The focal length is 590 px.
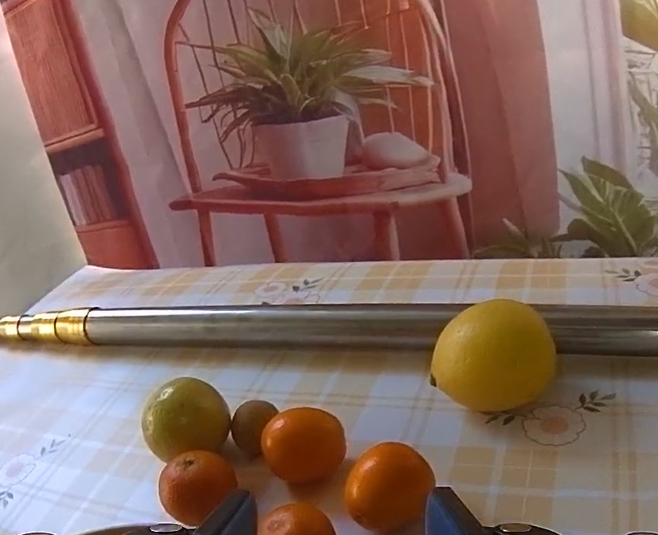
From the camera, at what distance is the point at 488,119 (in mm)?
695

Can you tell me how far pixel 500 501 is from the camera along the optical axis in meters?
0.237

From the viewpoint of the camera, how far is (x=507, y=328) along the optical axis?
0.895 feet

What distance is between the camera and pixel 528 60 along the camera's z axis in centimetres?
63.6

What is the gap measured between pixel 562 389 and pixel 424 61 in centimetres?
50.3

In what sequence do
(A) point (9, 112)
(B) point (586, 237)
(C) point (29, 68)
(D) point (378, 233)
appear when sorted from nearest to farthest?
(B) point (586, 237) < (D) point (378, 233) < (C) point (29, 68) < (A) point (9, 112)

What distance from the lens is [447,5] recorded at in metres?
0.641

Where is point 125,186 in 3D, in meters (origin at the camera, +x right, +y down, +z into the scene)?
(-0.339, -0.142, 0.957)

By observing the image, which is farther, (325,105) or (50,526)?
(325,105)

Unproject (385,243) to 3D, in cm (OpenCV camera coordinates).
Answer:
(7.7, -3.4, 82.4)

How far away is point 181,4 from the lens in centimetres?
76.3

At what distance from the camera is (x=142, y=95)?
2.836ft

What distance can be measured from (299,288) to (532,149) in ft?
1.251

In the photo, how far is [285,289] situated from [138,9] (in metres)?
0.568

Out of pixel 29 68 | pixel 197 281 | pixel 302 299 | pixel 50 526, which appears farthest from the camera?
pixel 29 68

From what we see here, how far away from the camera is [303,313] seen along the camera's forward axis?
37.6 centimetres

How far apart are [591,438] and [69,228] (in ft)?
4.160

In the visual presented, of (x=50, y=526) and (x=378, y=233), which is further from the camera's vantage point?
(x=378, y=233)

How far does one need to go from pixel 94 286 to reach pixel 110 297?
0.196 feet

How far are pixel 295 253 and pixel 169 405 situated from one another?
61.4 centimetres

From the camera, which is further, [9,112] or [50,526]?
[9,112]

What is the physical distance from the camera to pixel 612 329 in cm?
29.7

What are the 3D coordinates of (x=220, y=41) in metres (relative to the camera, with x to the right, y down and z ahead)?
(-0.148, -0.314, 0.773)
